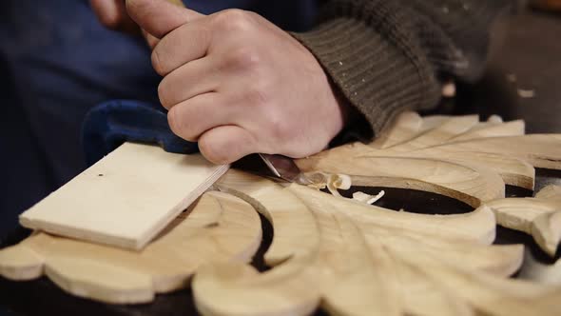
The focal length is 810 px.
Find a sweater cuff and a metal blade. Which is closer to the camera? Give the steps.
Sweater cuff: at (372, 71), depth ≈ 56.6 cm
Metal blade: at (284, 168), depth ≈ 50.2 cm
Compare the depths: 50.2 < 56.6
Closer to the camera: metal blade
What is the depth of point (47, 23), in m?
0.73
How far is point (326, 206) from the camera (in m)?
0.47
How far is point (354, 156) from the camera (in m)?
0.53
